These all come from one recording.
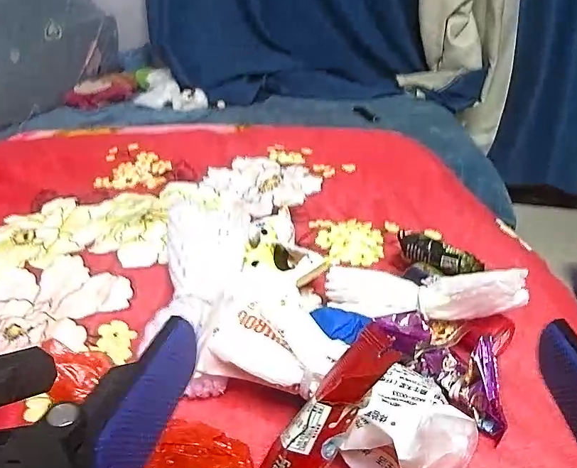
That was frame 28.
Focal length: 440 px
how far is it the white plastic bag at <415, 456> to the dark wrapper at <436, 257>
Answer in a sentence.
The distance separating the white plastic bag at <415, 456> and the dark wrapper at <436, 257> is roughly 206 millimeters.
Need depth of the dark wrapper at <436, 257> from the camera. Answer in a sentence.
The range from the camera to the dark wrapper at <436, 257> is 326 millimeters.
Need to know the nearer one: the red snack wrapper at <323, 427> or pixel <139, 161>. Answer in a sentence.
Of the red snack wrapper at <323, 427> and pixel <139, 161>, the camera is closer to the red snack wrapper at <323, 427>.
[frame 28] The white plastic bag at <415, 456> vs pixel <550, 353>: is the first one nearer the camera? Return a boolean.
false
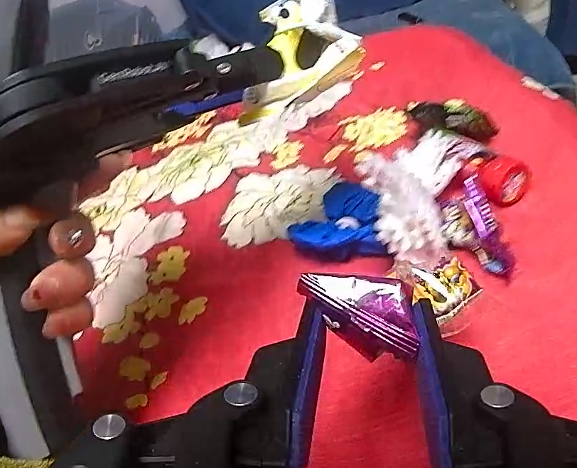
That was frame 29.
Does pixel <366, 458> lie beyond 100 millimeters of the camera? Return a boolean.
true
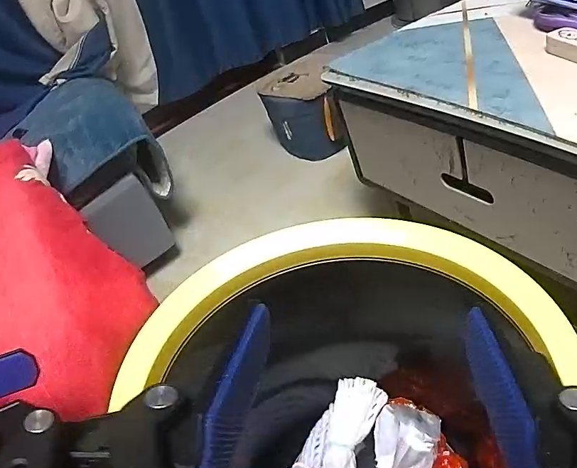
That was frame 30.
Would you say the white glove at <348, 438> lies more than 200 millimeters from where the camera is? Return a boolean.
true
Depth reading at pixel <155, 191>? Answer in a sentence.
Pixel <155, 191> appears at a camera distance of 1154 millimeters.
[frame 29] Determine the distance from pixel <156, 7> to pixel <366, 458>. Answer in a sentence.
Pixel <156, 7> and pixel <366, 458> sit about 2077 millimeters from each other.
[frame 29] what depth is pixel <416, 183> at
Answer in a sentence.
The depth of pixel <416, 183> is 207 millimeters.
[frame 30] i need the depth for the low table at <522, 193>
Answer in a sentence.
The low table at <522, 193> is at a depth of 541 millimeters.
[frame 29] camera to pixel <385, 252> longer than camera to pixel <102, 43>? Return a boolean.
false
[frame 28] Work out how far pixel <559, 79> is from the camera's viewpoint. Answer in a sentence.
Relative to the camera, pixel <559, 79> sits at a depth of 1494 millimeters.
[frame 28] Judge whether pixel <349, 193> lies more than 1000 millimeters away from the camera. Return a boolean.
false
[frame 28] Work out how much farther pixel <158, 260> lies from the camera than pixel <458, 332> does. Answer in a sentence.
Depth-wise, pixel <158, 260> exceeds pixel <458, 332> by 82 millimeters.
